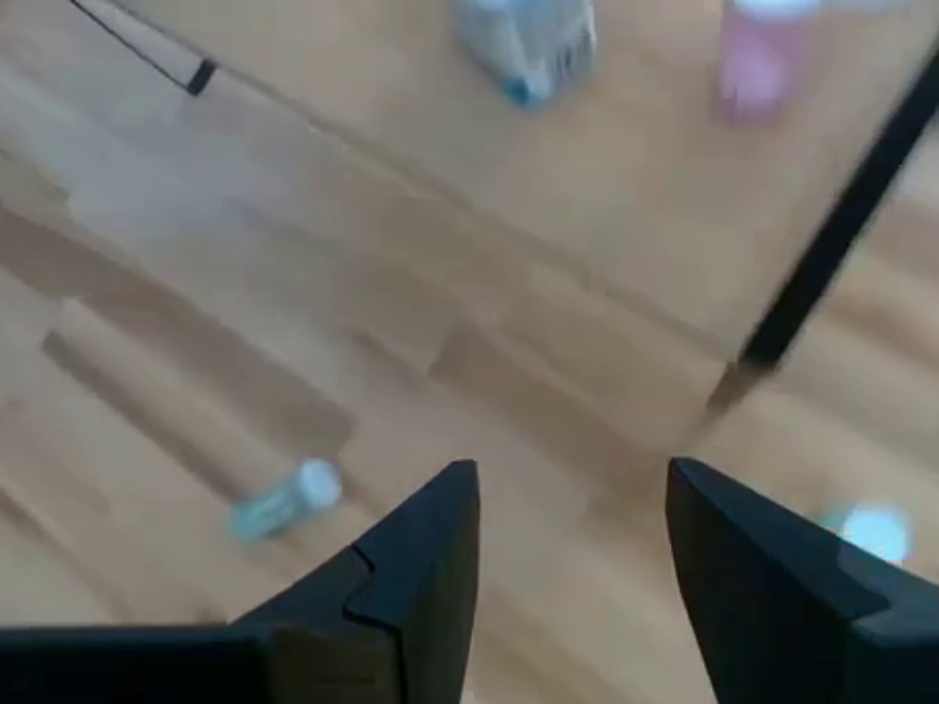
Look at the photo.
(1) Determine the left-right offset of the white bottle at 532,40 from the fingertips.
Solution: 0.3 inches to the left
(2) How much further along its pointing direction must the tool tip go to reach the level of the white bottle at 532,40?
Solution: ~5.0 inches
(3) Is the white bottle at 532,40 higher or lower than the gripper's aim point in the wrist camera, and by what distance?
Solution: 3.1 inches up
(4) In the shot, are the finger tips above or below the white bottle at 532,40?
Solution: below
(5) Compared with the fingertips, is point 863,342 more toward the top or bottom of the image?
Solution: top
